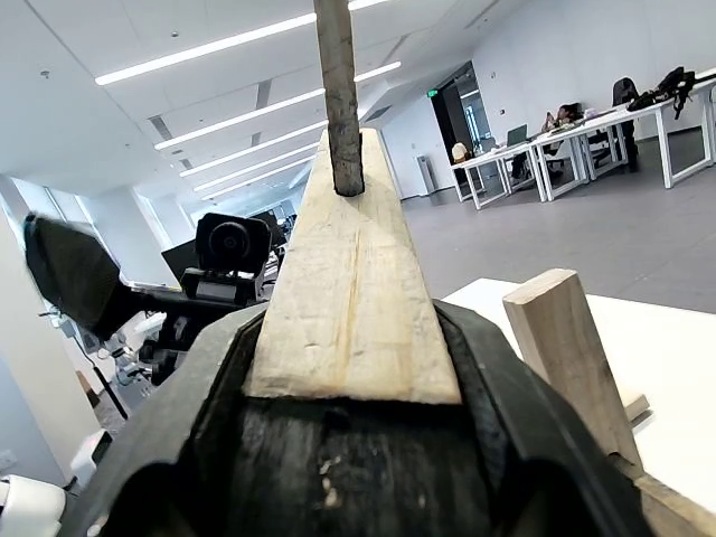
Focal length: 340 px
What's the depth to the point at <394, 243>?
Answer: 9.5cm
Distance of the point at <302, 273> relative to the point at <394, 243>?
Answer: 2.7cm
What's the distance from my viewpoint to the point at <387, 389>?
Answer: 6.4cm
What is the distance between the camera and the point at <704, 459>?
Answer: 28.1cm
What's the z-distance of the point at <452, 403> from the camera?
Answer: 6.2cm
Does the point at <317, 260> sit beyond the 6cm mark from the camera? True or false?
Answer: true
Tell me the distance from the camera to the point at <352, 323>.
Answer: 7.4cm
Estimate the distance from the camera to the point at <302, 273>.
Answer: 8.7cm
